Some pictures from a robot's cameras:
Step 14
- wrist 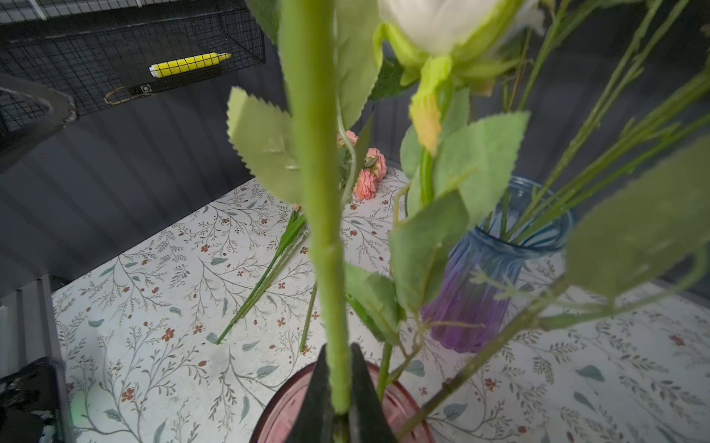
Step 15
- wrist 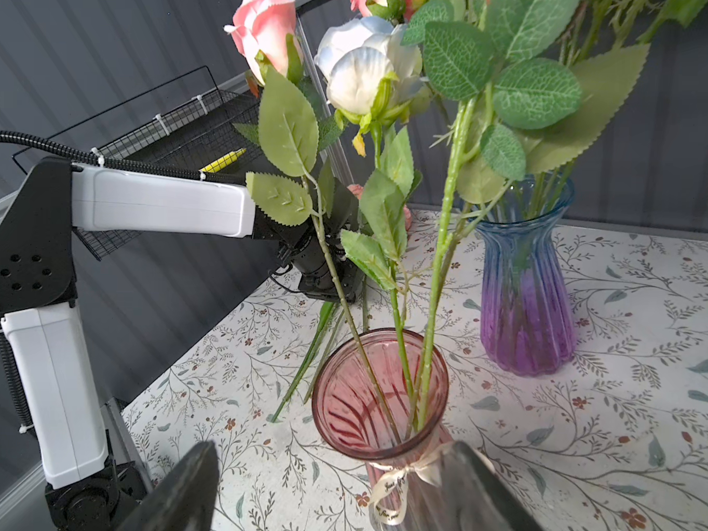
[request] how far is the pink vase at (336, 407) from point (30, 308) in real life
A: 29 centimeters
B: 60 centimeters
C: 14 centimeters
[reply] A
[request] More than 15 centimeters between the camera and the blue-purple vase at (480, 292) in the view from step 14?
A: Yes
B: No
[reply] A
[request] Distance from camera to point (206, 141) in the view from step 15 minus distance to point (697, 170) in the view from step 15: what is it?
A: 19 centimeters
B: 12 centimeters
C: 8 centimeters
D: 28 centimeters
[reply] A
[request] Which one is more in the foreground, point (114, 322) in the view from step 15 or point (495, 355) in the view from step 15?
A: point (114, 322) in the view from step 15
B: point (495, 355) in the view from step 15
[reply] B
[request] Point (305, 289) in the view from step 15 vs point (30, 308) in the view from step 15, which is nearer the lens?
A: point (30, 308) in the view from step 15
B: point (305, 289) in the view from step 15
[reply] A
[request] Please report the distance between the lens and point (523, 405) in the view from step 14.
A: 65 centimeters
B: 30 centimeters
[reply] B
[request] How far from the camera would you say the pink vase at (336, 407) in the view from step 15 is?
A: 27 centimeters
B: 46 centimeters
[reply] A
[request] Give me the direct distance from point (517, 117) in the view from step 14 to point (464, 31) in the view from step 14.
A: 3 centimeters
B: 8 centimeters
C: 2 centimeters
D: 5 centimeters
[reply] A
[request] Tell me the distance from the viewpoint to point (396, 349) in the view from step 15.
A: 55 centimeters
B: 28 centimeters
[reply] B
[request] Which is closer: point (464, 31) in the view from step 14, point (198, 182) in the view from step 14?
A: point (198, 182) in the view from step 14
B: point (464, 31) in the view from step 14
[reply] B
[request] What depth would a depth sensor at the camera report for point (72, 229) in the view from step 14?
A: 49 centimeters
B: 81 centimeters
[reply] A
